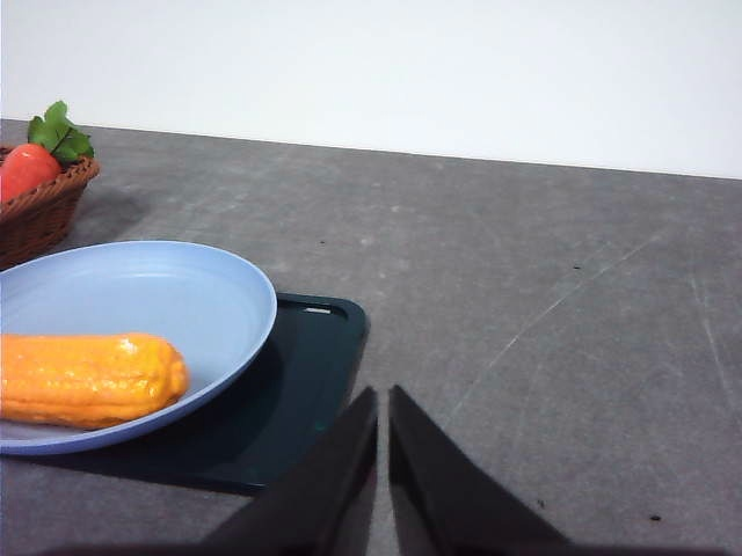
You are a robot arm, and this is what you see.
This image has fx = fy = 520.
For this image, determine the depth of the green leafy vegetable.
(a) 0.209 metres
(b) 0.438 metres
(b)
